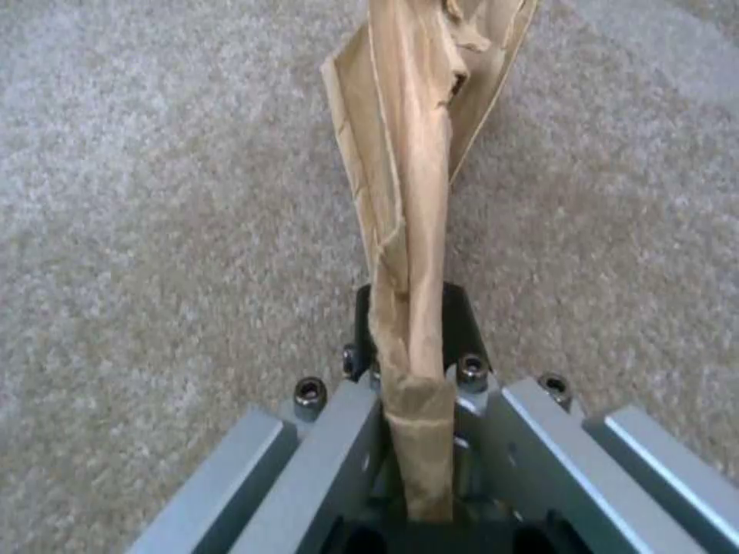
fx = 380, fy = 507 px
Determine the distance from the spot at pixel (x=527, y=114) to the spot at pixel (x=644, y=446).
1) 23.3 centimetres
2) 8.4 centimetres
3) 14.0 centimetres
3)
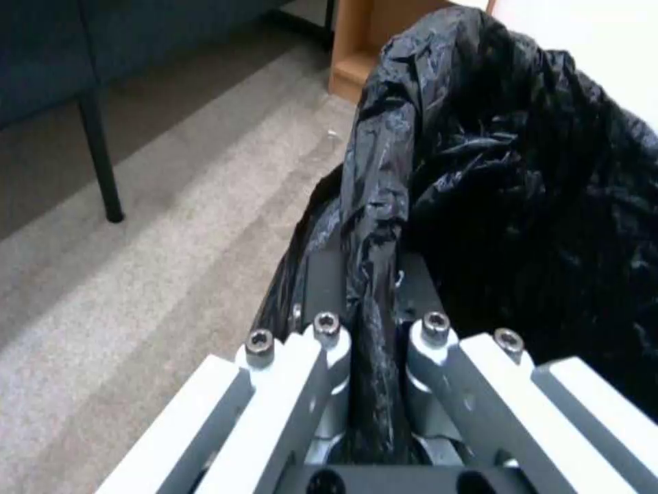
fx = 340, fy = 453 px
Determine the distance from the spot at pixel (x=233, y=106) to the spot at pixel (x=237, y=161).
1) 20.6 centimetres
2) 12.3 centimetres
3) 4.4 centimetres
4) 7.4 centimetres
1)
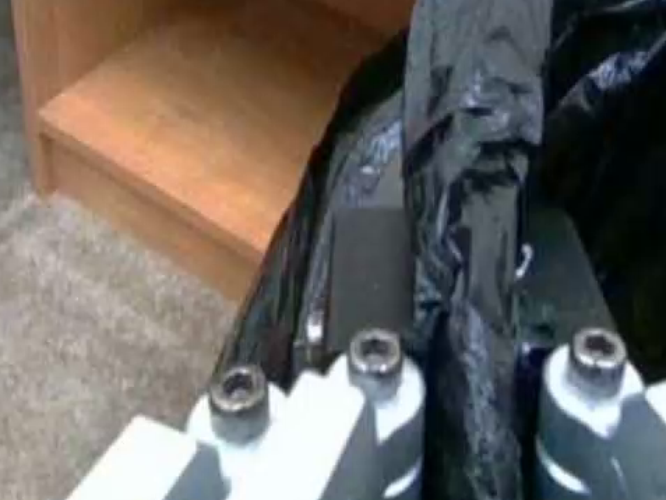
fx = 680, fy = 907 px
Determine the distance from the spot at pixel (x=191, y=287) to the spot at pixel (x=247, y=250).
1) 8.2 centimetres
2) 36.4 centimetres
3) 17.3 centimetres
1)
